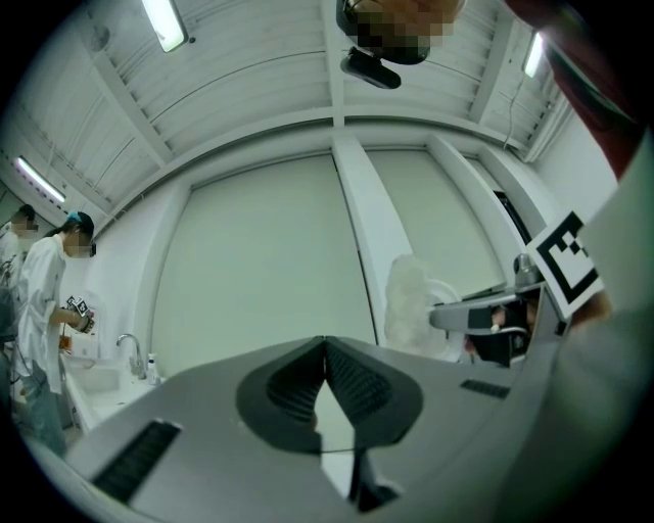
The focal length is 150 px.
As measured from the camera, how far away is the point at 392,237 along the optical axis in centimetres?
74.6

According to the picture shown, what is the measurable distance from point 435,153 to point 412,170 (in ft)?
1.330

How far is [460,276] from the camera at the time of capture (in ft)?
2.473

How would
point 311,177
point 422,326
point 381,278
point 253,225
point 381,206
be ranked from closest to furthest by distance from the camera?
point 422,326 < point 381,278 < point 381,206 < point 253,225 < point 311,177

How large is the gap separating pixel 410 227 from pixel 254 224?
107.1 cm

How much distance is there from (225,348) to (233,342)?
0.064m

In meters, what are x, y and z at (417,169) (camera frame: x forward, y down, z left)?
(1.170, -0.845, -0.818)

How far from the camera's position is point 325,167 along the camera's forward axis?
1277mm

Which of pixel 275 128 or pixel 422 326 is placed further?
pixel 275 128

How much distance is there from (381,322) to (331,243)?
0.525 meters

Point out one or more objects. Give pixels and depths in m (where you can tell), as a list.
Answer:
- white column (367, 236): 0.756 m
- white coat (46, 297)

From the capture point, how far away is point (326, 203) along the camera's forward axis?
1076 millimetres

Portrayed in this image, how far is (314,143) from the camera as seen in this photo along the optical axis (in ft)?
4.334

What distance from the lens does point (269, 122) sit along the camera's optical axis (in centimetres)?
112.2

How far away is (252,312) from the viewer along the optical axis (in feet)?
2.521

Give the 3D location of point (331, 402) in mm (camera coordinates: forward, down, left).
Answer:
(559, 653, -17)

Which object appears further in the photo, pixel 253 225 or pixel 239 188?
pixel 239 188

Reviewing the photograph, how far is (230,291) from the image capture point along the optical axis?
0.824 metres
